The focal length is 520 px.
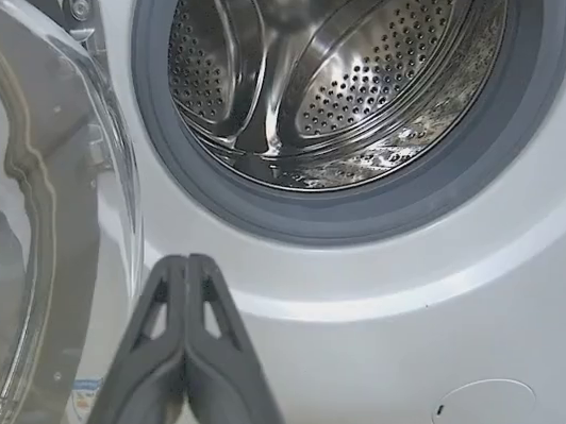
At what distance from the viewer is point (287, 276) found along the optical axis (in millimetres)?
524

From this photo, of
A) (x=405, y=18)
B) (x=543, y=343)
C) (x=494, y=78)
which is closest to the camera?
(x=494, y=78)

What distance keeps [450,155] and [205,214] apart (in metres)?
0.22

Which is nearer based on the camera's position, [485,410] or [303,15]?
[485,410]

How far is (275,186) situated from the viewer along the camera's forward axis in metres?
0.51

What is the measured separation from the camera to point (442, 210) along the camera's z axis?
49.9 centimetres

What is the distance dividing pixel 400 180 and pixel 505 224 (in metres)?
0.10

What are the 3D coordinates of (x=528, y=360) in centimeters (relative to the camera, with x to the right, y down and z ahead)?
(25.6, 15.9, 58.6)

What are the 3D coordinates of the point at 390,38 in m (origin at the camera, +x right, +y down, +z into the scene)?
(0.140, -0.231, 0.737)

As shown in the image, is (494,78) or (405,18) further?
(405,18)

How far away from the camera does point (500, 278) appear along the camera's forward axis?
521mm

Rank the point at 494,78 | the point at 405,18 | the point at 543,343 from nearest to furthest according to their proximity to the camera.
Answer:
the point at 494,78 → the point at 543,343 → the point at 405,18

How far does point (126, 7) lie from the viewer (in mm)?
384

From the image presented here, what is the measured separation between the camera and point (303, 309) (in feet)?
1.76

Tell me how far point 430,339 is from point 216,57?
486 mm

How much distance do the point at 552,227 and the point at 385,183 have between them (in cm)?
15.0

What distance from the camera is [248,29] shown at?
759 mm

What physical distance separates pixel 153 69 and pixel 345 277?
270mm

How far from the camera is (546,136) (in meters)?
0.47

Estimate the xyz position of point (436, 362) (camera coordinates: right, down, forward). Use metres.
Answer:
(0.160, 0.161, 0.576)

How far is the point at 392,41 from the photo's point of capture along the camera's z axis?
0.74m

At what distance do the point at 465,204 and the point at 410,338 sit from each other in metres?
0.15
